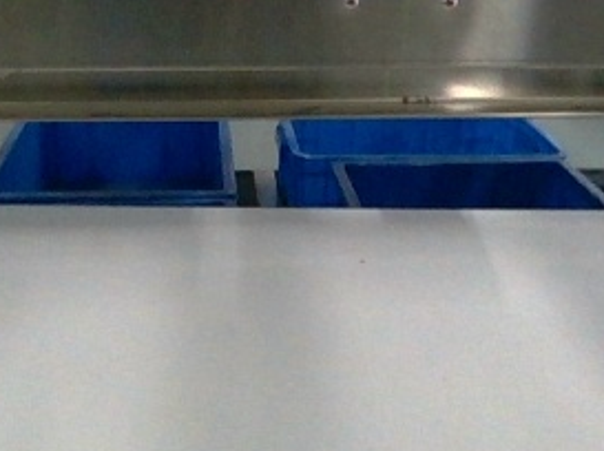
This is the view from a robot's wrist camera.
depth to the spot at pixel (436, 27)	537 mm.
the spot at pixel (206, 69) distance from lens	535 mm.
deeper of the spot at pixel (131, 396) and the spot at pixel (191, 266)	The spot at pixel (191, 266).
depth at the spot at pixel (120, 7)	507 mm.
spatial distance the spot at pixel (436, 27) to the spot at pixel (131, 396)	279 mm.
